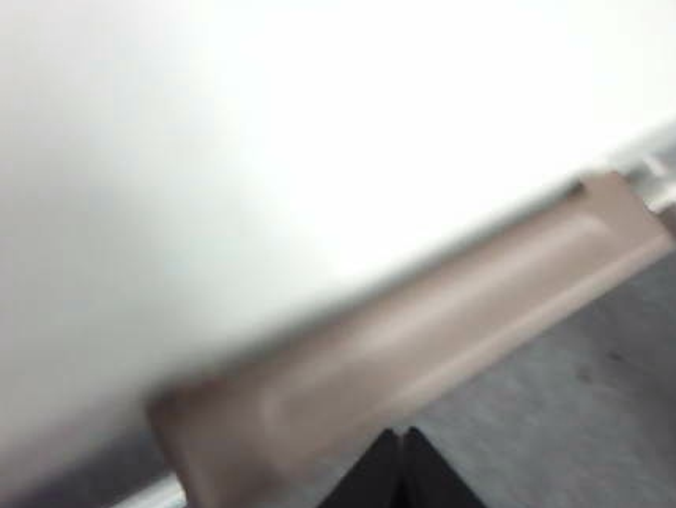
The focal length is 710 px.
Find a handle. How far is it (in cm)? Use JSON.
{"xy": [423, 332], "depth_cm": 16.2}
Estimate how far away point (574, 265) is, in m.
0.179
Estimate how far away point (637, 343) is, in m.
0.413
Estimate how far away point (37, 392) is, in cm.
12.7
